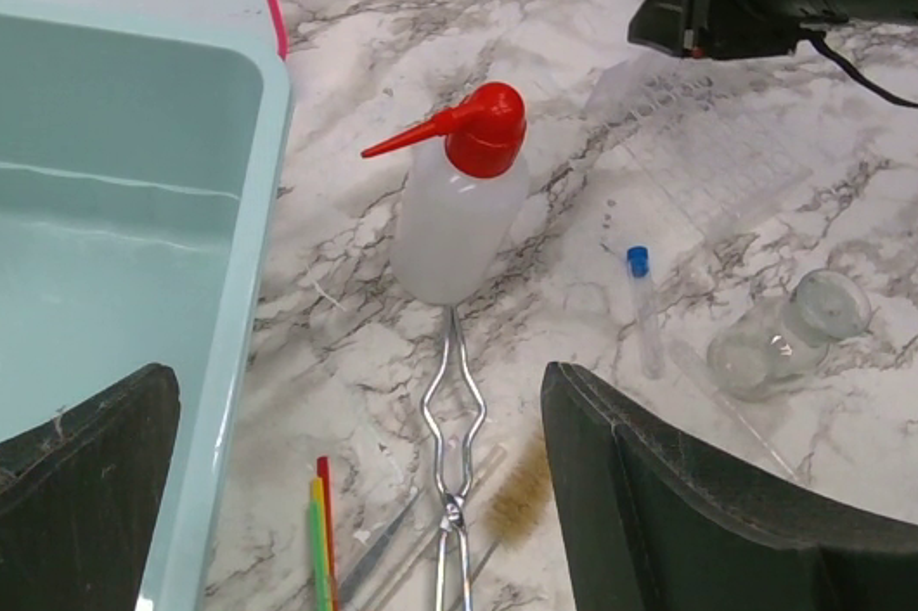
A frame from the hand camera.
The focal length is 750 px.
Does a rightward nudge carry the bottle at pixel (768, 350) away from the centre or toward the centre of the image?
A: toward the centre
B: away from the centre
B

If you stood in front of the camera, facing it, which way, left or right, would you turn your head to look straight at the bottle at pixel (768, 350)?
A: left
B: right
A

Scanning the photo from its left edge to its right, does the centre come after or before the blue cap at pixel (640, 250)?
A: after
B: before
B

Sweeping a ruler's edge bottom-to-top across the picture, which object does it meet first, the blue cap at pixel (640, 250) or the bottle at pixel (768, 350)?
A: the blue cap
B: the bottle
B

